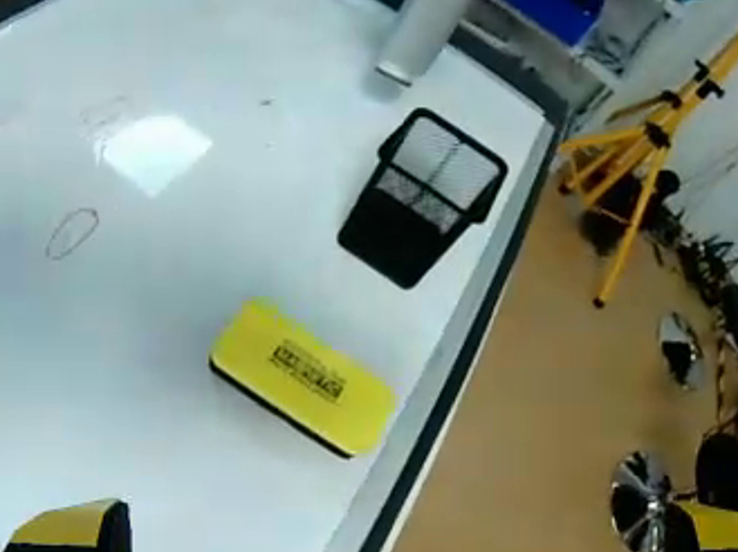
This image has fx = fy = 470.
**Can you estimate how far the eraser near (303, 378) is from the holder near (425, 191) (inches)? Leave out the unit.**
5.3

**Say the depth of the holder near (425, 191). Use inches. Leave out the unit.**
11.2

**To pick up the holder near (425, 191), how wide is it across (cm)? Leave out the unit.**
7.0

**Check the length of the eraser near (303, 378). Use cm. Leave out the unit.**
11.1

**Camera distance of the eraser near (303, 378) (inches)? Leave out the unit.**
10.6

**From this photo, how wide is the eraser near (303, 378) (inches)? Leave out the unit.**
2.0

